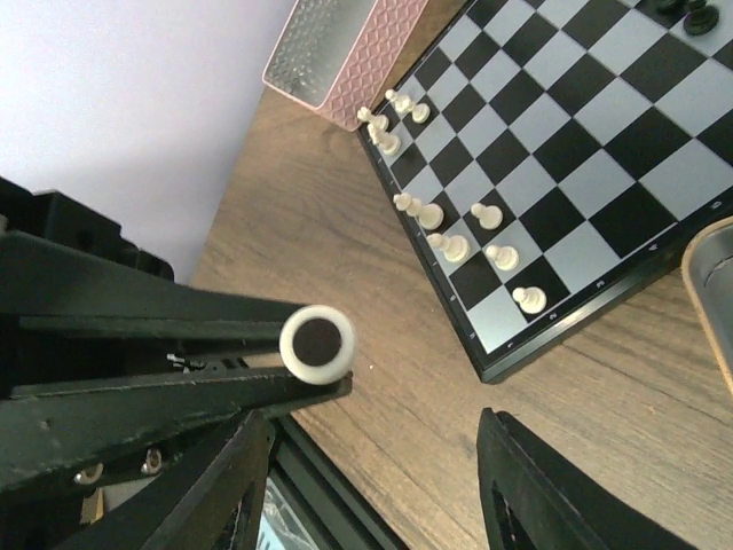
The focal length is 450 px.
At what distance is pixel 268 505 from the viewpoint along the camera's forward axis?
0.426m

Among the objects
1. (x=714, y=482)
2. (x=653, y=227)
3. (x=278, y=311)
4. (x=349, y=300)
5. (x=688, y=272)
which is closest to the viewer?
(x=278, y=311)

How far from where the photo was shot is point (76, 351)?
0.117 meters

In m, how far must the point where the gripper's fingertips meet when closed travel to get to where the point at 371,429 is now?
0.283

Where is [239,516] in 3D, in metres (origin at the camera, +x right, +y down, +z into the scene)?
(-0.023, 0.045, 0.082)

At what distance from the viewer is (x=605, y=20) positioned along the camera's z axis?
281 millimetres

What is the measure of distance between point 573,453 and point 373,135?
0.277 meters

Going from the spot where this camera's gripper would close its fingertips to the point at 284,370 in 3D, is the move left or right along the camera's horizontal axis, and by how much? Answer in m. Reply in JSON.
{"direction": "left", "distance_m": 0.019}

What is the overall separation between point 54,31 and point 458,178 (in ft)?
1.822

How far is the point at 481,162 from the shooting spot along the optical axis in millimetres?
325

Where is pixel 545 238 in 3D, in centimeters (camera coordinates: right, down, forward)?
(11.3, -2.2, 27.7)

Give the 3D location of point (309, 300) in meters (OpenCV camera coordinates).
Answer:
(-0.056, 0.027, 0.461)

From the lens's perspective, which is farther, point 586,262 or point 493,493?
point 586,262

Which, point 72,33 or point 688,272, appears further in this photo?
point 72,33

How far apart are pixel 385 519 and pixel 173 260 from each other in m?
0.553

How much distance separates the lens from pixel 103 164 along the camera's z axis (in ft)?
2.056

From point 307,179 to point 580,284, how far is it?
0.344 m

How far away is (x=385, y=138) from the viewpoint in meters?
0.384

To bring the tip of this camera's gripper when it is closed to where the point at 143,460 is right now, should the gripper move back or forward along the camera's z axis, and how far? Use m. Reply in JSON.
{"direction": "forward", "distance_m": 0.028}

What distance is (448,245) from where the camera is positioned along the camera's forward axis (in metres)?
0.307

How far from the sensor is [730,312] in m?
0.179

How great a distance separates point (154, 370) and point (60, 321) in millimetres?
54

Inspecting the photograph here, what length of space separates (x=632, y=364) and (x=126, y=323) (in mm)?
249

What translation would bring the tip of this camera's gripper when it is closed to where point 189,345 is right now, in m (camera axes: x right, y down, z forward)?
(-0.053, -0.013, 0.037)

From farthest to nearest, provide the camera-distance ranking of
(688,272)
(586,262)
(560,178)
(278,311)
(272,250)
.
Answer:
(272,250)
(560,178)
(586,262)
(688,272)
(278,311)

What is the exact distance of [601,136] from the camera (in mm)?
266
